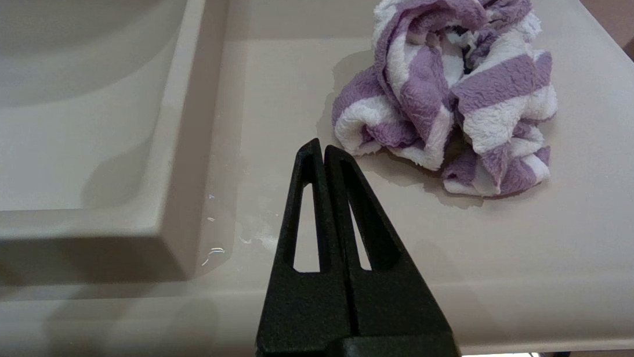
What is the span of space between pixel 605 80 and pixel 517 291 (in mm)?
226

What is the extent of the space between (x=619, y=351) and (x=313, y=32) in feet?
1.089

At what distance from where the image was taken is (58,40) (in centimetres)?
40.8

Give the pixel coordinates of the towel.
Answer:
[448, 76]

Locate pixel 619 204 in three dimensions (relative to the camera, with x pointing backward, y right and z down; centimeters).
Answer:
(-26.1, 20.5, 1.7)

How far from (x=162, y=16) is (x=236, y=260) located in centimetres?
29.4

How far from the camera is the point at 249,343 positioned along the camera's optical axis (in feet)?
0.698

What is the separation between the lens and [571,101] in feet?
1.031

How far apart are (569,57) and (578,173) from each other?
0.138 metres

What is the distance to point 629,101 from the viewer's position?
1.040 ft

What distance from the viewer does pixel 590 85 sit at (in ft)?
1.073

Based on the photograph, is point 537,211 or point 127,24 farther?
point 127,24

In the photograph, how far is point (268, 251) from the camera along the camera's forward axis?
9.16 inches

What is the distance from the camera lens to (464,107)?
0.226 metres

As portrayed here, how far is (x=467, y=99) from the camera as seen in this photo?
227 mm

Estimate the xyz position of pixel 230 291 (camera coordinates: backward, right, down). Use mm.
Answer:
(-217, -51, 66)

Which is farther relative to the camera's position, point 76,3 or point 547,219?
point 76,3

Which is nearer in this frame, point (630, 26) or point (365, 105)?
point (365, 105)
